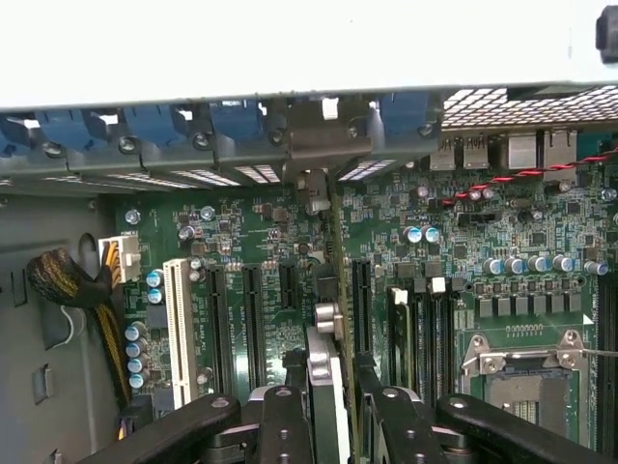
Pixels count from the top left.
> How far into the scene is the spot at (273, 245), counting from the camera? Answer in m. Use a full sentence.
From the viewpoint of this photo, the spot at (273, 245) is 0.215 m away.
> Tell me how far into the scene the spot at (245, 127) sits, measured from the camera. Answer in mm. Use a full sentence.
From the viewpoint of this photo, the spot at (245, 127) is 93 mm away.
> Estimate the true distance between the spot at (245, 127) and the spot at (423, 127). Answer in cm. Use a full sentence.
The real-world distance between the spot at (245, 127) and the spot at (423, 127) is approximately 4.8 cm.
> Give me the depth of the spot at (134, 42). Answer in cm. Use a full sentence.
The camera is separated from the spot at (134, 42) by 6.1 cm.
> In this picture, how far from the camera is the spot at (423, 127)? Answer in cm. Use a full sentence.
From the viewpoint of this photo, the spot at (423, 127) is 10.3 cm away.
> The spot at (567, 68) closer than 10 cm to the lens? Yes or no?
yes
